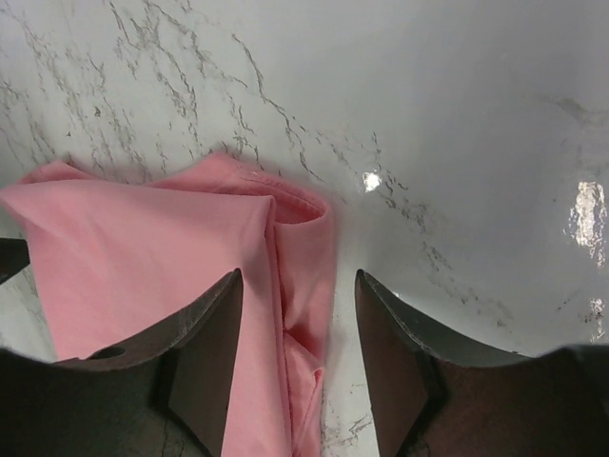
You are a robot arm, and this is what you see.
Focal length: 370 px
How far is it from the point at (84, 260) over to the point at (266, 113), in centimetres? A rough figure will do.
approx. 16 cm

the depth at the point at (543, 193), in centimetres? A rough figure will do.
approx. 11 cm

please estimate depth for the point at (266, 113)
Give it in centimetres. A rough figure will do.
approx. 15 cm

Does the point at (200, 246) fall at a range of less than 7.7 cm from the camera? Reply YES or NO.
NO

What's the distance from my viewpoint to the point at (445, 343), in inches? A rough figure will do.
approx. 3 in

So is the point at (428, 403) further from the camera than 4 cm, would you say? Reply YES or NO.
YES

